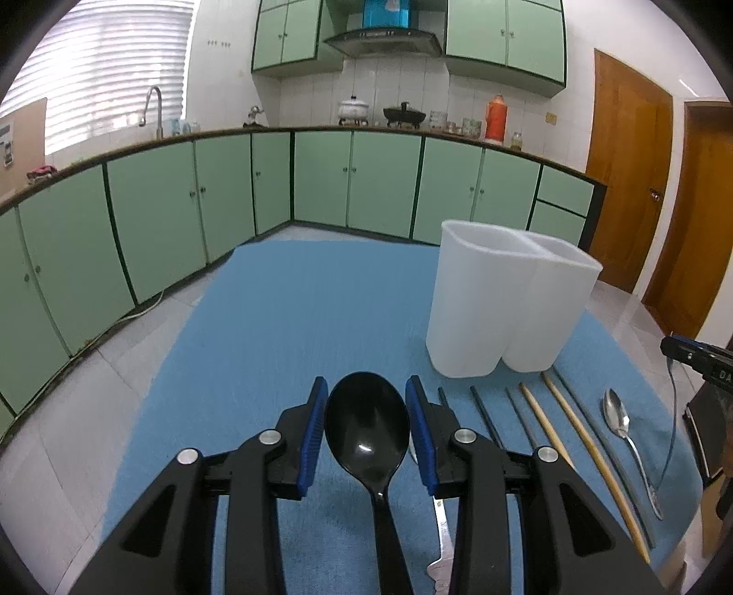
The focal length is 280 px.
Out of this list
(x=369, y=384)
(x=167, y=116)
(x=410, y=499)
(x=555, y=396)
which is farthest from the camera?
(x=167, y=116)

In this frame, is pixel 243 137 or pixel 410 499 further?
pixel 243 137

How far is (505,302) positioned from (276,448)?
0.181 metres

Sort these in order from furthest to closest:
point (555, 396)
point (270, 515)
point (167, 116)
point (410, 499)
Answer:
point (167, 116) → point (555, 396) → point (410, 499) → point (270, 515)

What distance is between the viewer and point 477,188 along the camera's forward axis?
148.0 cm

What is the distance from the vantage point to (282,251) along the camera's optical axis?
428mm

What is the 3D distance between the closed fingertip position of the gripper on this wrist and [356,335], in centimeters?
14.6

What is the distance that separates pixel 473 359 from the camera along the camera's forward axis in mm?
223

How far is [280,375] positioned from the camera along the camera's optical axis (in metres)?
0.224

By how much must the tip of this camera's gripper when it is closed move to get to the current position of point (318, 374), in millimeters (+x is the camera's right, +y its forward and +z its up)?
(-41, 100, -19)

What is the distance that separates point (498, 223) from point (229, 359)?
67.58 inches

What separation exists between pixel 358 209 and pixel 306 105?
1271mm

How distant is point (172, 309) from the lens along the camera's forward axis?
1100 millimetres

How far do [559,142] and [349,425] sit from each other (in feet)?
7.868

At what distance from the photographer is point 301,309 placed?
0.304m

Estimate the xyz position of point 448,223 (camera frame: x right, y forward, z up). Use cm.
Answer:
(6.8, 21.7, 7.3)

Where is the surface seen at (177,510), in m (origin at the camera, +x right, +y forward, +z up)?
(-0.044, 0.041, -0.046)

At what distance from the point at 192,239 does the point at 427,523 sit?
1517 mm

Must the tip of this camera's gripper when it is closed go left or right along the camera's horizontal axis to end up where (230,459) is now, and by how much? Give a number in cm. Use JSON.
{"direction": "left", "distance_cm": 4.0}

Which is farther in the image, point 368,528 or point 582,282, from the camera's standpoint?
point 582,282

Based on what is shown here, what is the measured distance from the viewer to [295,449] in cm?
7.4

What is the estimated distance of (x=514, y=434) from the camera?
0.186 m

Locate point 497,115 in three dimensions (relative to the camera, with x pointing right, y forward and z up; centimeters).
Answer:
(77.8, 122.7, 116.4)

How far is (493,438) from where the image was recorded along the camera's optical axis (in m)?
0.182

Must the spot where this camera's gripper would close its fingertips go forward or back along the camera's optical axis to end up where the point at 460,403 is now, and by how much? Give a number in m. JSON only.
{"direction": "forward", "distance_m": 0.082}

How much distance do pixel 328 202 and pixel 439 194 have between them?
794 mm

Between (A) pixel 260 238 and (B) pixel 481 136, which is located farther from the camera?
(A) pixel 260 238
